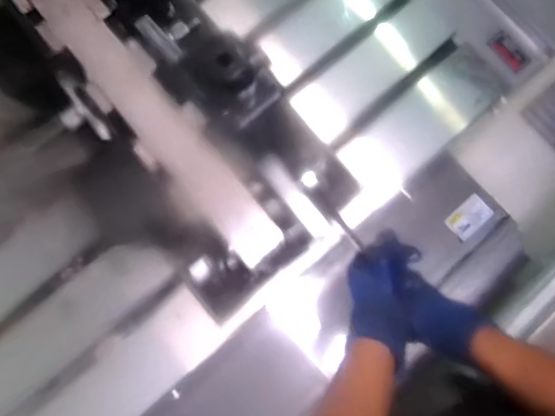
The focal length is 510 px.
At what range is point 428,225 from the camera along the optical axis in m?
0.954

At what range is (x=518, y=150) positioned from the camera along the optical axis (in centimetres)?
120.2

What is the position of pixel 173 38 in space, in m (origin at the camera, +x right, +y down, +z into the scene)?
(-0.108, -0.183, 0.556)

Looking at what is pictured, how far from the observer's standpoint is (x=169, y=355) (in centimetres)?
69.8

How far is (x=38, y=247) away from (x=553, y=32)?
130.1 cm

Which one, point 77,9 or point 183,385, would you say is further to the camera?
point 183,385

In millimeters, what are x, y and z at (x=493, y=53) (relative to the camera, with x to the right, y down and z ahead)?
(352, -251, 773)

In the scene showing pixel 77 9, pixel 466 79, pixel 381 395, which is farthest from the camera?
pixel 466 79

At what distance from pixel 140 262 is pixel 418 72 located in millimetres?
470

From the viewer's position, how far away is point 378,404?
1.440 ft

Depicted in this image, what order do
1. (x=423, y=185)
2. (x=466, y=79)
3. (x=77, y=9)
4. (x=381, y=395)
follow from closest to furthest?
(x=381, y=395), (x=77, y=9), (x=466, y=79), (x=423, y=185)

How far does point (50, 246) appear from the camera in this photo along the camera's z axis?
783 mm

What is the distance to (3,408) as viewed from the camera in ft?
2.390

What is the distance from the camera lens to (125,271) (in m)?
0.717

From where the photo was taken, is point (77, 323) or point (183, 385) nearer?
point (77, 323)

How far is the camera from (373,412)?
1.413ft

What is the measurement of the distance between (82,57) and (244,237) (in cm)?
23.0

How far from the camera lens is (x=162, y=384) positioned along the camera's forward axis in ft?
2.301

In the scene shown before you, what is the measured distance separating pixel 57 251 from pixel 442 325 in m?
0.537

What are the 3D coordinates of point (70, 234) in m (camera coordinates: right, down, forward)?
(-0.286, 0.033, 0.791)

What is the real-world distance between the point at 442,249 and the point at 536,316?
232 mm

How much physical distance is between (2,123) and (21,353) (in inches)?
12.44

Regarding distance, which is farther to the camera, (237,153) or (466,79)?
(466,79)
